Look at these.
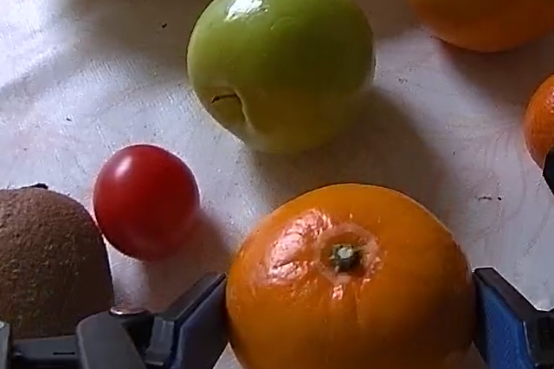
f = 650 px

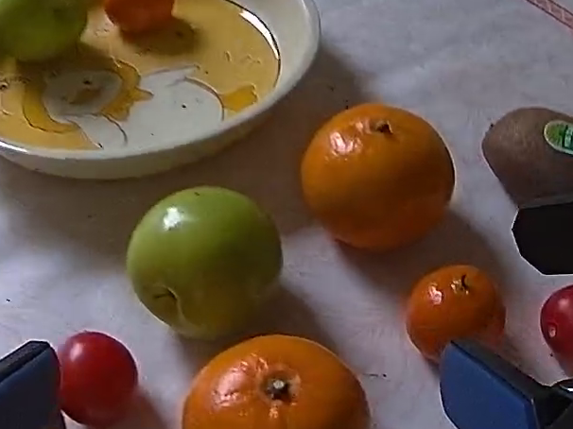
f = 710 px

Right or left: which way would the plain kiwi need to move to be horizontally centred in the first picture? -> Right
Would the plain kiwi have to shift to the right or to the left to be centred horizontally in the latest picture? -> Left
